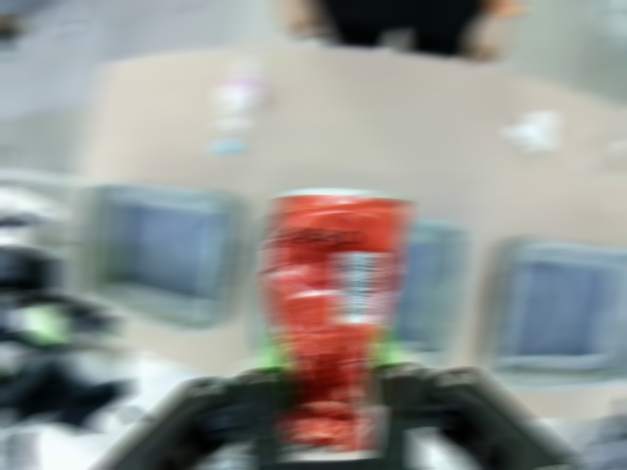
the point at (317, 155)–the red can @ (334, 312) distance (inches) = 19.0
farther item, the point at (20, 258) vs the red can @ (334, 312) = point at (20, 258)
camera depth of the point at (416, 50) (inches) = 24.6
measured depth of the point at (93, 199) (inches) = 22.7
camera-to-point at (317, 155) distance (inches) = 22.4
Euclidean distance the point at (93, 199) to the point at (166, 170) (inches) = 5.9
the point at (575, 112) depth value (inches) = 18.8
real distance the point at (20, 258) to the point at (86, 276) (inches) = 13.1
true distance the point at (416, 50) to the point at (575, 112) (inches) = 13.1
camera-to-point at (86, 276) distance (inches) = 23.1
